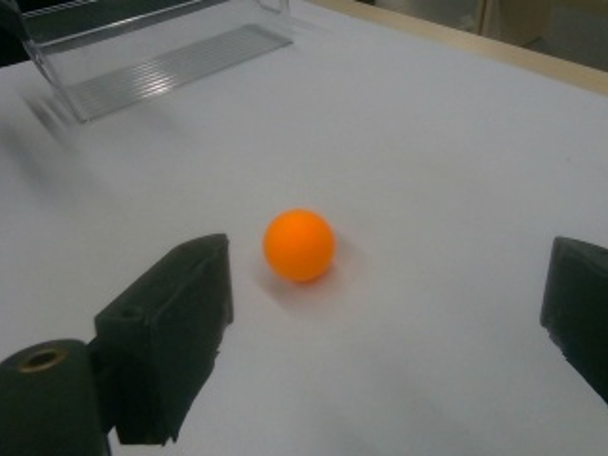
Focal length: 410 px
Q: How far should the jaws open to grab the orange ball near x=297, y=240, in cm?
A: The orange ball near x=297, y=240: about 3.7 centimetres.
